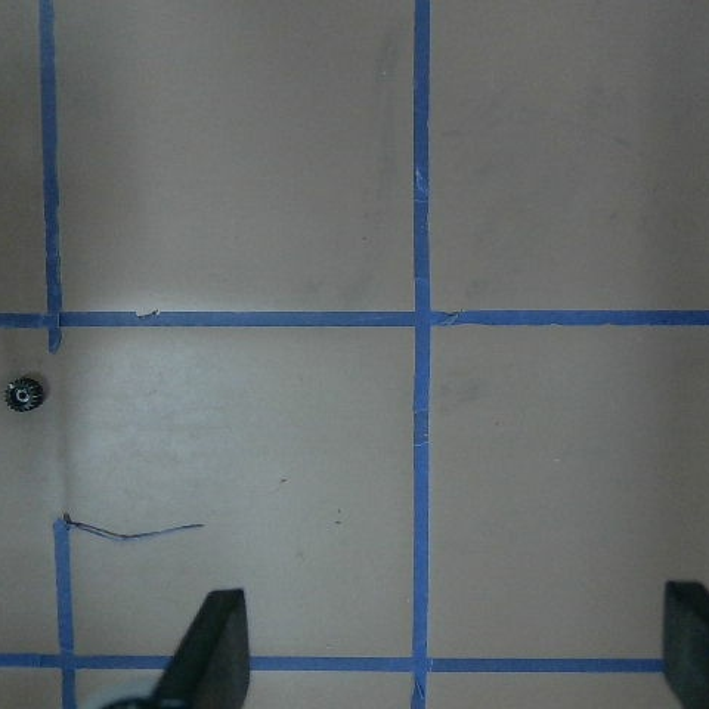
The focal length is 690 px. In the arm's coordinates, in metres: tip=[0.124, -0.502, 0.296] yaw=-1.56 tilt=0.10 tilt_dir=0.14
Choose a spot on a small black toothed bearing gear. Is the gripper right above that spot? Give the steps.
Small black toothed bearing gear: at (24, 395)
Where the gripper would land: (425, 432)
Offset right in the image ≈ -0.268 m
Offset up in the image ≈ 0.032 m
Image right, in the arm's axes = (cos(yaw), sin(yaw)) = (cos(-1.56), sin(-1.56)) = (0.011, -1.000)
Image up, in the arm's axes = (-sin(yaw), cos(yaw)) = (1.000, 0.011)
Move = offset right · image right + offset up · image up = -0.268 · (0.011, -1.000) + 0.032 · (1.000, 0.011) = (0.029, 0.268) m
Target = tip + move = (0.124, -0.502) + (0.029, 0.268) = (0.153, -0.234) m
Length of the move = √(0.029² + 0.268²) = 0.270 m
Lined up (within 0.02 m)? 0.270 ≥ 0.02, so no
